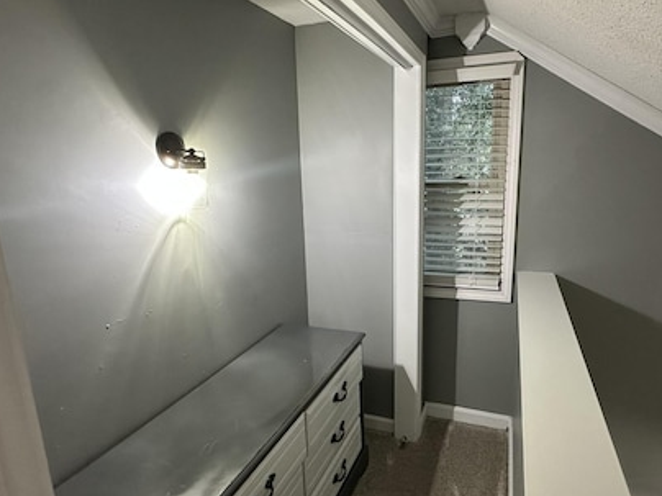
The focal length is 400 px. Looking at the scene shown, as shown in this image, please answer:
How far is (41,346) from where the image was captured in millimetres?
1088

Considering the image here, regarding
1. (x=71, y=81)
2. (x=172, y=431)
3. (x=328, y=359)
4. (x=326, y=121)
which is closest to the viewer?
(x=71, y=81)

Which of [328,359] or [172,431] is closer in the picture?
[172,431]

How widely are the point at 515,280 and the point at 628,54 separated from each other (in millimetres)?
1203

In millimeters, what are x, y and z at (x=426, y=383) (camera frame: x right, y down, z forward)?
(612, 857, 2451)

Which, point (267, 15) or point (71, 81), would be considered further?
point (267, 15)

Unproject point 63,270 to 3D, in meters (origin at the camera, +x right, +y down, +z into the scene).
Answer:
(-0.71, 0.06, 1.13)

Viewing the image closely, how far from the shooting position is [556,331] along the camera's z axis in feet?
4.68

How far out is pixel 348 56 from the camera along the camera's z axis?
207 cm

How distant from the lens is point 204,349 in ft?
5.32

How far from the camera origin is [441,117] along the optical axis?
2.13 metres

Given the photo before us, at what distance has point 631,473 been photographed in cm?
203

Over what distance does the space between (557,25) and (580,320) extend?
4.73ft

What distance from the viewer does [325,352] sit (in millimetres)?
1840

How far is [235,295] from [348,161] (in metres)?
0.93

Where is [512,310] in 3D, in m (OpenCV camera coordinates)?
(1.03, 0.35, 2.17)

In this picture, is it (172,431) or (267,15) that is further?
(267,15)

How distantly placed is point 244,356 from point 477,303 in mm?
1311

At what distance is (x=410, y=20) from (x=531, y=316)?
1.33 metres

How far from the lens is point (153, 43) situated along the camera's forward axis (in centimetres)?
137

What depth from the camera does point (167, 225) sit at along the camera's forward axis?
1.44 meters

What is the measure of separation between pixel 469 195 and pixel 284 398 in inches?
56.2

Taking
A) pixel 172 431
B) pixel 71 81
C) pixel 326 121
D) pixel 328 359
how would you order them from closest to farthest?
pixel 71 81 < pixel 172 431 < pixel 328 359 < pixel 326 121
